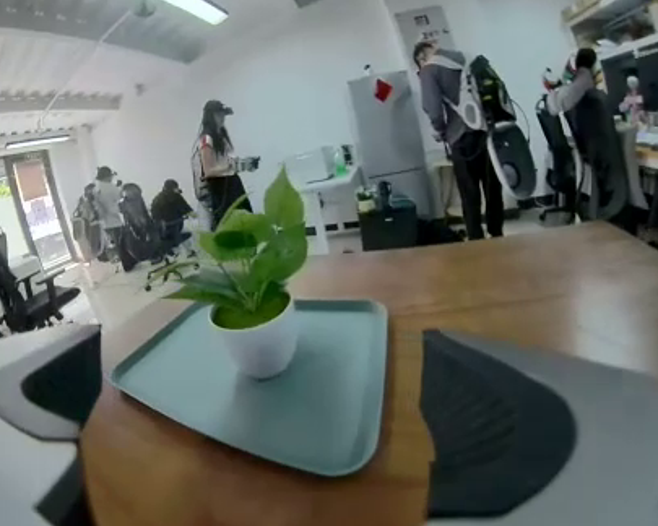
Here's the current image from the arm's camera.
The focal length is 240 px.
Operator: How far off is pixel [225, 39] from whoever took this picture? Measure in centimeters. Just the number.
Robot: 210.6
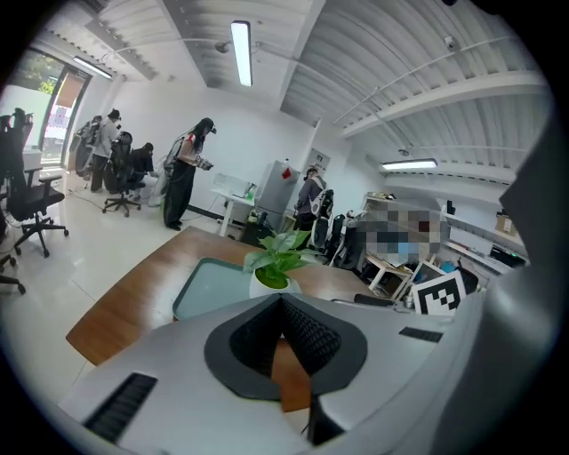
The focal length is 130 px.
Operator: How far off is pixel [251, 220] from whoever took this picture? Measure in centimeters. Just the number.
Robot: 194.0
